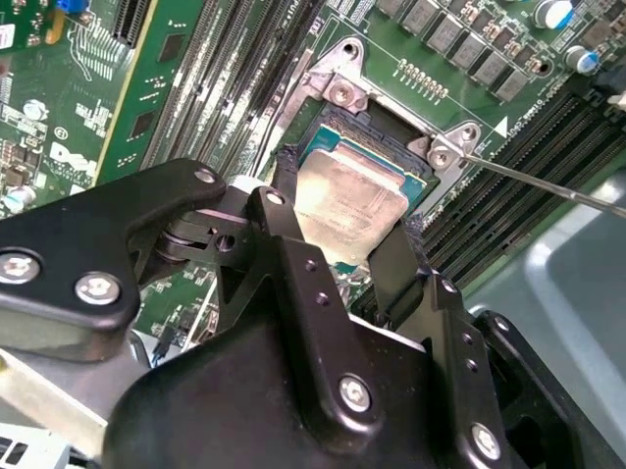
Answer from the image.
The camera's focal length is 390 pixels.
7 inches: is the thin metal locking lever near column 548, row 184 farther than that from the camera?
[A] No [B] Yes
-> [A] No
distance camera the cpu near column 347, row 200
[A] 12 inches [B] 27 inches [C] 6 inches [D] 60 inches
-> [C] 6 inches
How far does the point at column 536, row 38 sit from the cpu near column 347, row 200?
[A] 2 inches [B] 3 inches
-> [B] 3 inches
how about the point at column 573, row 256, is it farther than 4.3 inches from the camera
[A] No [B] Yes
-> [B] Yes
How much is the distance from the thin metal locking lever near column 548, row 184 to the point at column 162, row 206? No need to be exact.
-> 4 inches
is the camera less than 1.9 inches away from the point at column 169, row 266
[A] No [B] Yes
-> [A] No
